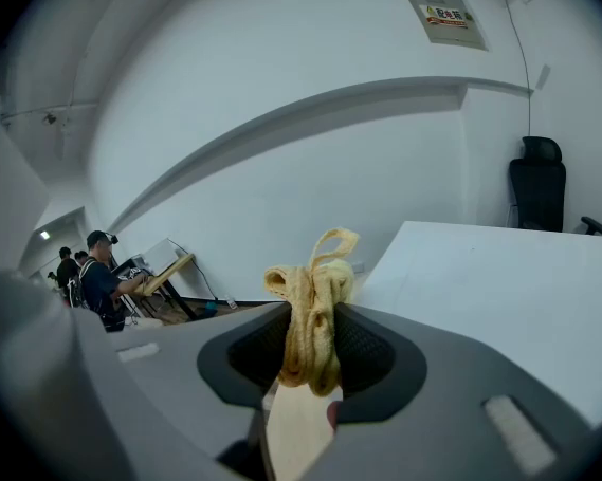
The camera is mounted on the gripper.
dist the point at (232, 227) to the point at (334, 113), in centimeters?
approximately 110.6 cm
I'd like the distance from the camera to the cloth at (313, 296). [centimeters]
approximately 9.9 cm
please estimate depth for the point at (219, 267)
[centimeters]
approximately 156.1 cm
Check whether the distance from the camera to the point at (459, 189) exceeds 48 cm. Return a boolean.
true
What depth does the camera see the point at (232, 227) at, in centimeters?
approximately 127.4 cm
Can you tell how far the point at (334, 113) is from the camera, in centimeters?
approximately 72.8 cm
